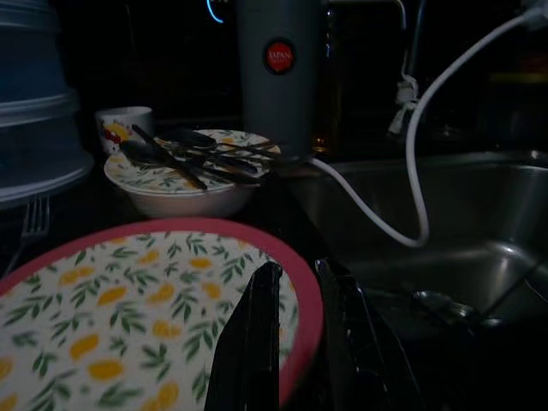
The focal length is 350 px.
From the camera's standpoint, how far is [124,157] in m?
0.402

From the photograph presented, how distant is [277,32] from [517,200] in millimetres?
527

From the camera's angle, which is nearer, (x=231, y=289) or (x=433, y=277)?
(x=231, y=289)

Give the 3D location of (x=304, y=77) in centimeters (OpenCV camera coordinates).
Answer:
(3.7, -18.0, 49.3)

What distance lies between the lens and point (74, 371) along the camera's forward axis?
182 mm

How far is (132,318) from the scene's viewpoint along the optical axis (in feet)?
0.713

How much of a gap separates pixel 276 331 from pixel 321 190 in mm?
497

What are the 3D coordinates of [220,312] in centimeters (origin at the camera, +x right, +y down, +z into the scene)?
(-3.8, 7.0, 22.5)

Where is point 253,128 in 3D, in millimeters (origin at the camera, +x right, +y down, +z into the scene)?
(-37, -115, 524)

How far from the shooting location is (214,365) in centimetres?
7.1

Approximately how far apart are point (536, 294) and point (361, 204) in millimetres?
327

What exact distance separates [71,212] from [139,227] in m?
0.131

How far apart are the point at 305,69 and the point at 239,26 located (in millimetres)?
109

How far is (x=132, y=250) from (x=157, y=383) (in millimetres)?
136

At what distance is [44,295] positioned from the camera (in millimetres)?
235

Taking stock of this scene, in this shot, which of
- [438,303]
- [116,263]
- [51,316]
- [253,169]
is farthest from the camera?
[438,303]

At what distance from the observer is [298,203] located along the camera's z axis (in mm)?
424

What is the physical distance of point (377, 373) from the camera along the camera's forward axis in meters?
0.066

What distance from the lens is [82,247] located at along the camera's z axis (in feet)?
0.923

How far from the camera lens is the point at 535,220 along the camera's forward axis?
0.627 metres

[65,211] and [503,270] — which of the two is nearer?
[65,211]

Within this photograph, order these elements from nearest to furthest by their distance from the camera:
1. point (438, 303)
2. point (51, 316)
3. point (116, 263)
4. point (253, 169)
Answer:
point (51, 316)
point (116, 263)
point (253, 169)
point (438, 303)

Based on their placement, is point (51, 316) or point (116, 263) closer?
point (51, 316)
